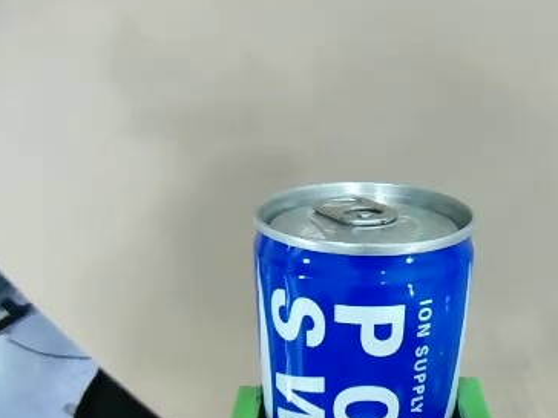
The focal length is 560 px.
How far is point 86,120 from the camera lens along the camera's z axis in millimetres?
408

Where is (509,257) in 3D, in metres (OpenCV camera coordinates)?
(0.156, 0.032, 0.354)

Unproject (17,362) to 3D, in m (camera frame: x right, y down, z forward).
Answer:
(-0.958, 0.521, 1.811)

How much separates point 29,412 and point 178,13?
1.988 m

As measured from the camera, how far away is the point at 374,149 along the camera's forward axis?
13.95 inches

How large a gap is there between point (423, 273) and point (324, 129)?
10.32 inches

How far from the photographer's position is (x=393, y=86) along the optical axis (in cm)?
33.7

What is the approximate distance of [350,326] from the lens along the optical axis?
0.351 ft

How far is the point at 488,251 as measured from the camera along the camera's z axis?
0.357 m

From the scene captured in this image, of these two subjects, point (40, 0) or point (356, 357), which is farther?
point (40, 0)

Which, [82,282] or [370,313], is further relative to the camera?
[82,282]

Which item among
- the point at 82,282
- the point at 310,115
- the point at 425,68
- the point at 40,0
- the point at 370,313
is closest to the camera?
the point at 370,313

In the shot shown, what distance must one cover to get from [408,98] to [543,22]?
9.8 cm

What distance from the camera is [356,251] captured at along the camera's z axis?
0.342ft

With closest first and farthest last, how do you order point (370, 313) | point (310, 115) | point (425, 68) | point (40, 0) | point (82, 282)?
1. point (370, 313)
2. point (425, 68)
3. point (310, 115)
4. point (40, 0)
5. point (82, 282)

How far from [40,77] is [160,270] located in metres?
0.183

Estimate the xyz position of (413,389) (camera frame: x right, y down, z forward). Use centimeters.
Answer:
(2.8, 3.8, 11.1)

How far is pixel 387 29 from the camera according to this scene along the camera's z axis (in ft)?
1.072

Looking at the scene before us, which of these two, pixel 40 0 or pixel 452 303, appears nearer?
pixel 452 303

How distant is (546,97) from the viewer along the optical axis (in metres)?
0.311

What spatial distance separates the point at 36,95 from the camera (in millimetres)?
416

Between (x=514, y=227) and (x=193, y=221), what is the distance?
0.228 m

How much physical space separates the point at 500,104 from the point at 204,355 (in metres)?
0.305
